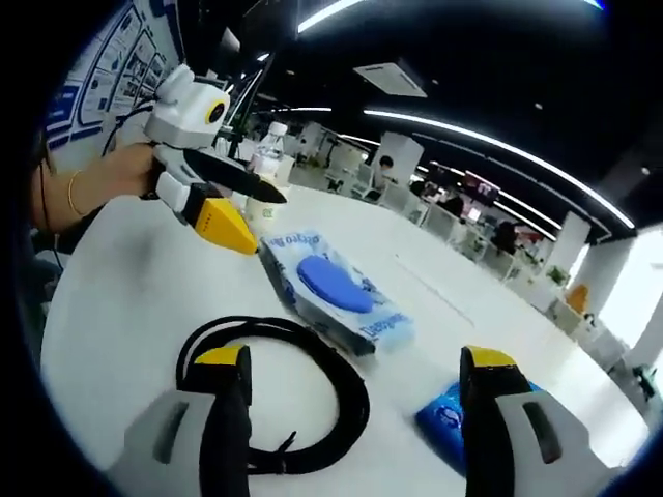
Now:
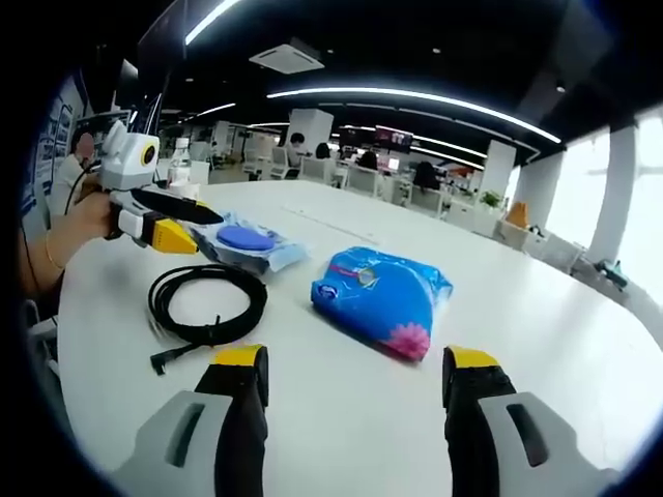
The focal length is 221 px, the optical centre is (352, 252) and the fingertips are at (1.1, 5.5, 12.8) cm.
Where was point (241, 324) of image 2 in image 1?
[323, 451]
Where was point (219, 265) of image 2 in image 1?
[290, 322]
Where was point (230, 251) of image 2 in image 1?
[318, 307]
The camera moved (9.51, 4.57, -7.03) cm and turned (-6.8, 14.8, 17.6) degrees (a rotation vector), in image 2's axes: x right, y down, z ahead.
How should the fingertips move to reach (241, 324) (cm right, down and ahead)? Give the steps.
Match in image 1: (323, 451)
Lens distortion: too large to triangulate
Depth ≈ 17.3 cm
Right of the camera ≈ -9.9 cm
Down from the camera ≈ 6.5 cm
Offset = (right, down, depth) − fingertips = (-9.9, 6.5, 17.3) − (1.1, 5.5, 12.8) = (-11.0, 1.0, 4.5) cm
Would closing now pinch that exact spot? no
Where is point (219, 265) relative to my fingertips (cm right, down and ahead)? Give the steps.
Match in image 1: (290, 322)
Lens distortion: large, but it mostly cancels out here
Corrected for the turn = (290, 322) rotated by (6.8, -14.8, -17.6) degrees = (250, 325)
Shift in y = 325 − 265 = 60 px
Pixels from centre = 325 − 252 = 73 px
Depth = (focal length × move down − pixels from centre × move ahead) / shift = (221 × 4.57 − 73 × (-7.03)) / 60 = (1009.97 − (-513.19)) / 60 = 1523.16 / 60 = 25.4 cm
Right of the camera ≈ -17.7 cm
Down from the camera ≈ 1.8 cm
Offset = (right, down, depth) − fingertips = (-17.7, 1.8, 25.4) − (1.1, 5.5, 12.8) = (-18.8, -3.7, 12.6) cm
Would closing now pinch that exact spot? no
